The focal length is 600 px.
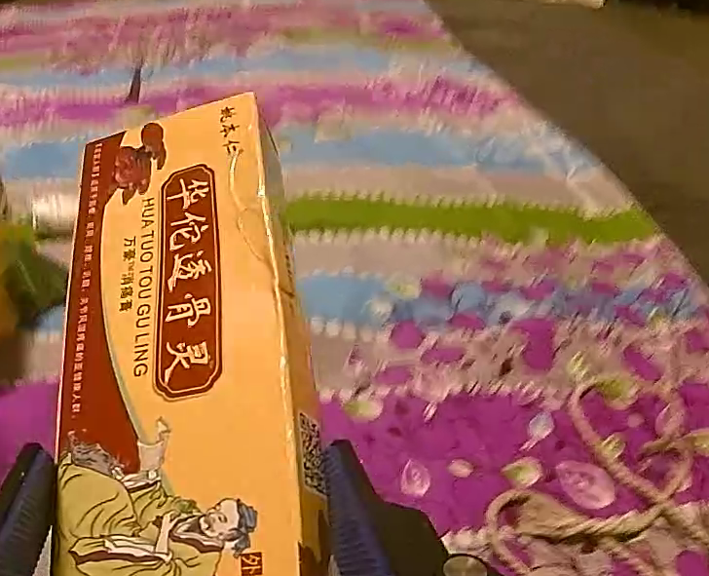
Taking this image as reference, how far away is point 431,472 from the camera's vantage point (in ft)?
0.786

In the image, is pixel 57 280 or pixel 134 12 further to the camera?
pixel 134 12

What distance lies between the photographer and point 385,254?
36.4 cm

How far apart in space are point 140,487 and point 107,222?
69 mm

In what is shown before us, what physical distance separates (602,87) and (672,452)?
22.26 inches

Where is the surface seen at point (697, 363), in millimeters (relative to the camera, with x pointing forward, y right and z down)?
(305, 203, 40)

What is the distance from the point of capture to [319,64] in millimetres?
665

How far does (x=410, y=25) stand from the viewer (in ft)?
2.816

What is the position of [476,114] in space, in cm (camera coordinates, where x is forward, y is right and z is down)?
(56.5, 12.6, -16.6)

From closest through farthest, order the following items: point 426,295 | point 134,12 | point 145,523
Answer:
point 145,523
point 426,295
point 134,12

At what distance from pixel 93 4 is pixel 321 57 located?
64.5 cm

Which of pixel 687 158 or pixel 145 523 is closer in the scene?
pixel 145 523

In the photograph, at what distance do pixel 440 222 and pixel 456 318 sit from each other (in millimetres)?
97

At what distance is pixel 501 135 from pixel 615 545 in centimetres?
39.0

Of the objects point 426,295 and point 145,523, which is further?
point 426,295

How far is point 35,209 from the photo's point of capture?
0.392 metres

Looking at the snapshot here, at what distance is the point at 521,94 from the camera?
0.629 meters

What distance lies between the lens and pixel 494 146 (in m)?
0.503

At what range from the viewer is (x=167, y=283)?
126mm

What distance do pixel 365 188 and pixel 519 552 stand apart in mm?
282

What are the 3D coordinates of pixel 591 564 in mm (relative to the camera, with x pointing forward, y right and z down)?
(208, 101, 105)

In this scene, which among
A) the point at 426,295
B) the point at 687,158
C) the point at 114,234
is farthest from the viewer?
the point at 687,158

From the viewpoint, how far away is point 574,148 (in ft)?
1.698
